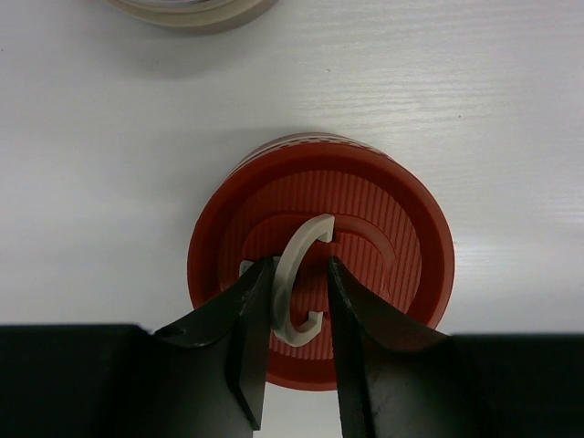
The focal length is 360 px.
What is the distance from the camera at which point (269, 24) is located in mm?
175

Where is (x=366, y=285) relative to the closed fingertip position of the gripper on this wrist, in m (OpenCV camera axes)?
(0.029, 0.009, 0.006)

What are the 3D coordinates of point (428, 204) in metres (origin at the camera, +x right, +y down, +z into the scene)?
(0.054, -0.006, 0.146)

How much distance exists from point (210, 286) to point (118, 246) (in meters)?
0.090

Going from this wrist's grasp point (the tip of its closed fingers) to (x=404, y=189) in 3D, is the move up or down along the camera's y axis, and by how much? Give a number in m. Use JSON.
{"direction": "up", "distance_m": 0.031}

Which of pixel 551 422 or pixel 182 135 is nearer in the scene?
pixel 551 422

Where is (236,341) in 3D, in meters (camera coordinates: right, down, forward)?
(-0.012, 0.025, 0.072)

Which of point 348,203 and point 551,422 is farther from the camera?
point 348,203

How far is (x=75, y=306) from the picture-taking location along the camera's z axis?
22.3cm

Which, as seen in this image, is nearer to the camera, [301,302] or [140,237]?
[301,302]

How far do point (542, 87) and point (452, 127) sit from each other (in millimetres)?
52

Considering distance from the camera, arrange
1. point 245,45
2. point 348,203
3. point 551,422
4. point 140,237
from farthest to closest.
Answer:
point 140,237 → point 245,45 → point 348,203 → point 551,422

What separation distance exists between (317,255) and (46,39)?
0.551 feet

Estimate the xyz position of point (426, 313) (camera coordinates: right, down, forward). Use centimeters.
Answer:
(5.8, 4.2, 16.0)

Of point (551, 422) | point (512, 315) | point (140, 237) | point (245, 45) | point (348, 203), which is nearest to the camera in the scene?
point (551, 422)

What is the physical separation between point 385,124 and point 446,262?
83 mm

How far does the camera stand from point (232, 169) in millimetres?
199

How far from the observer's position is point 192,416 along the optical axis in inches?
2.08

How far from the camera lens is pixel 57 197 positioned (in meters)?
0.199

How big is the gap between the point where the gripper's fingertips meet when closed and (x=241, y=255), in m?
0.025

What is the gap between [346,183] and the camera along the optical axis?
0.145 m

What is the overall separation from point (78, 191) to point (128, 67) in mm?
74

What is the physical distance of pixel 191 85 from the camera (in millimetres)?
183

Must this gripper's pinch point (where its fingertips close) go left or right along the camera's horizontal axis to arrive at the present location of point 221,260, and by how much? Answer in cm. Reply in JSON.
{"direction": "left", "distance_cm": 3.4}

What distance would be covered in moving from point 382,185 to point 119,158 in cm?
14.2

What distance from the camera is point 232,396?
67 mm

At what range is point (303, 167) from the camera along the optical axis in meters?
0.142
